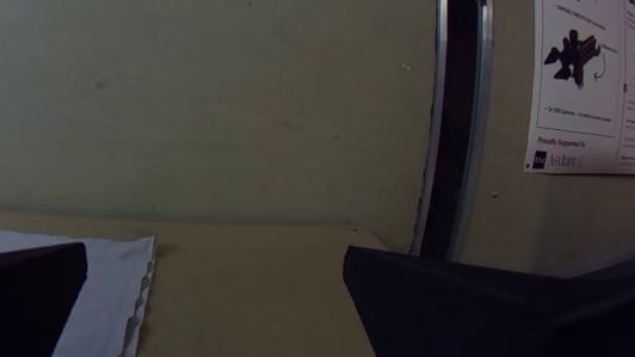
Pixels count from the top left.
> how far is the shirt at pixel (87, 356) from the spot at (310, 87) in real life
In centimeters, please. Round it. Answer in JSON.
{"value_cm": 44}
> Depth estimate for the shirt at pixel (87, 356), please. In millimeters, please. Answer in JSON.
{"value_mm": 244}
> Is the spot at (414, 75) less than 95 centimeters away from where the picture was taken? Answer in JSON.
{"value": true}
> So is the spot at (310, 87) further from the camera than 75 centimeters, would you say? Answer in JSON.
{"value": false}
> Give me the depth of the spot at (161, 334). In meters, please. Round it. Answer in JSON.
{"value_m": 0.30}
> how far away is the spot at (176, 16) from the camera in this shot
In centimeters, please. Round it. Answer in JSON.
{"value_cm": 49}
